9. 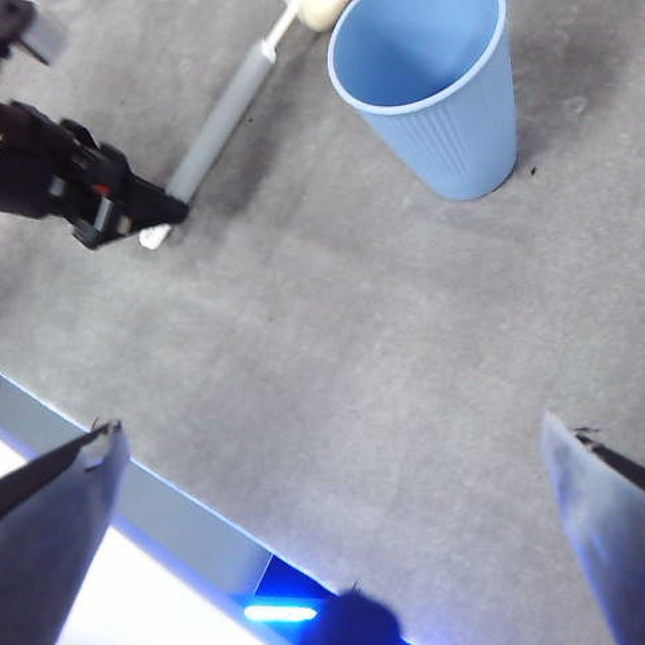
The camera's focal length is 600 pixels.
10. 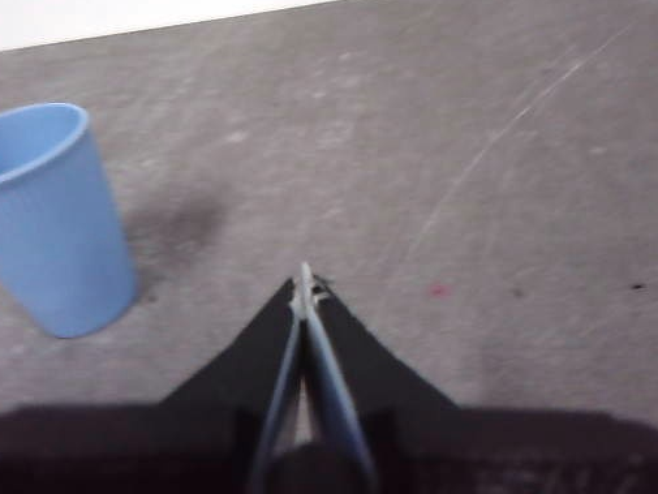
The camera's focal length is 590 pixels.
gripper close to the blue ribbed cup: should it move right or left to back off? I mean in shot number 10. right
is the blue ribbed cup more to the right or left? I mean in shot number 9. right
